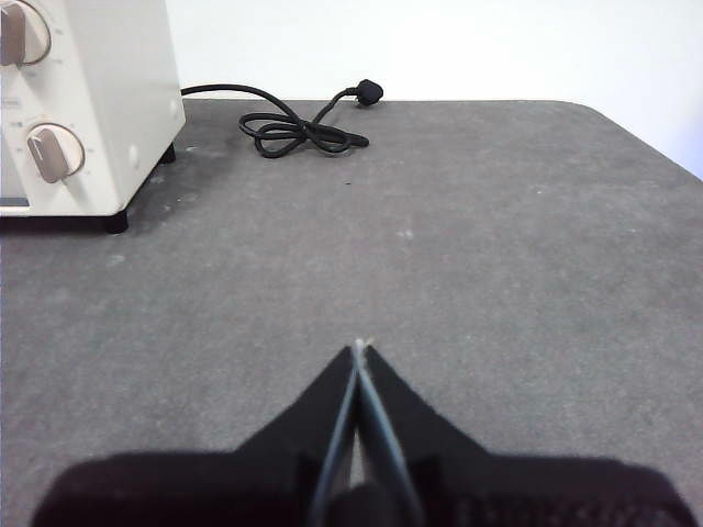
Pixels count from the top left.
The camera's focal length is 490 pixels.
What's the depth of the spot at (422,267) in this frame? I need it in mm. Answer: 377 millimetres.
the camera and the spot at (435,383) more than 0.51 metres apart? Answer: No.
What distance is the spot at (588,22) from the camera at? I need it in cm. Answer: 68.6 centimetres.
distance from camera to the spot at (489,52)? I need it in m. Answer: 0.706 metres.
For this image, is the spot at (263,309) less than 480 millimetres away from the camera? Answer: Yes.
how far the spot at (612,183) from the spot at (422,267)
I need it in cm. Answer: 26.8 centimetres.
